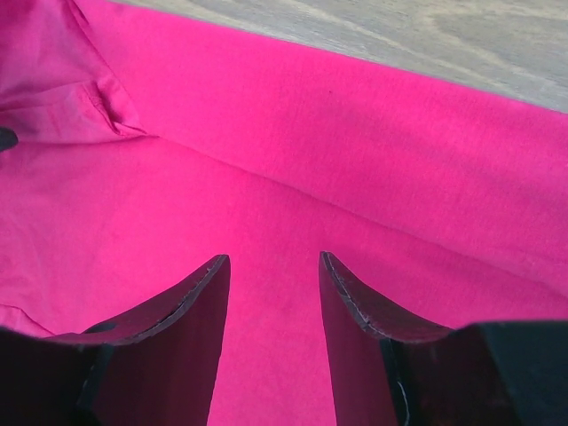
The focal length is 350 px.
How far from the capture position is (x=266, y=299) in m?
0.26

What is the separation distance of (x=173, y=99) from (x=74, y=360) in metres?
0.24

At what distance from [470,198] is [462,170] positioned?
16 millimetres

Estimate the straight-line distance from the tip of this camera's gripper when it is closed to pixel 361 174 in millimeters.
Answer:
97

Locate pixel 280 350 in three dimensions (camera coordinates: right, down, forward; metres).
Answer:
(-0.004, 0.099, 0.259)

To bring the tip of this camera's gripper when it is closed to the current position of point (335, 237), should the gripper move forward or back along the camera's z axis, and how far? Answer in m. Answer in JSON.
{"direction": "forward", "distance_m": 0.082}

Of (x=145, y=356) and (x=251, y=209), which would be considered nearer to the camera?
(x=145, y=356)

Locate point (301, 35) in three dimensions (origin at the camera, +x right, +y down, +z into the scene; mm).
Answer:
(10, -115, 222)

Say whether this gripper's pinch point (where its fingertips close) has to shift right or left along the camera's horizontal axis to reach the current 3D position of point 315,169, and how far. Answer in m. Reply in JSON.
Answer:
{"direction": "right", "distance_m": 0.025}

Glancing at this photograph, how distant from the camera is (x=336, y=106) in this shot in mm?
216

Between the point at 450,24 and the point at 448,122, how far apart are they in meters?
0.05

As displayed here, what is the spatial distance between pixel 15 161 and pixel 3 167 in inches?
0.69

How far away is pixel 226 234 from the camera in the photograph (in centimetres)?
26.1

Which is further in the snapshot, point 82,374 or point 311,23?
point 311,23

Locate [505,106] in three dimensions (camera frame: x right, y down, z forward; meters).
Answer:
(0.116, -0.058, 0.184)

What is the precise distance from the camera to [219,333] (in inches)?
5.02

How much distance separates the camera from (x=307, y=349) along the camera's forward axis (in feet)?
0.82

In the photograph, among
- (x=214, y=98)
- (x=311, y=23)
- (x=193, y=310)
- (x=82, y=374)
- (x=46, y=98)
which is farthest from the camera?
(x=46, y=98)

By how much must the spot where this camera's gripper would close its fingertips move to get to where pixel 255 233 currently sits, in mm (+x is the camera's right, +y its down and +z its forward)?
(-17, -6, 104)

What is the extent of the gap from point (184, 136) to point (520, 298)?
0.24 m

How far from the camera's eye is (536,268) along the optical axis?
0.19 m

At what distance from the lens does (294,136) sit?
229 millimetres

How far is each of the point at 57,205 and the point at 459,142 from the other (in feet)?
1.11

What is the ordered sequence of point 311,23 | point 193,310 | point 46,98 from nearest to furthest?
point 193,310
point 311,23
point 46,98

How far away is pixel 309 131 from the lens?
0.23 meters

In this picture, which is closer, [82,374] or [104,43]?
[82,374]

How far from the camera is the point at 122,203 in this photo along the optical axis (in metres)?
0.29
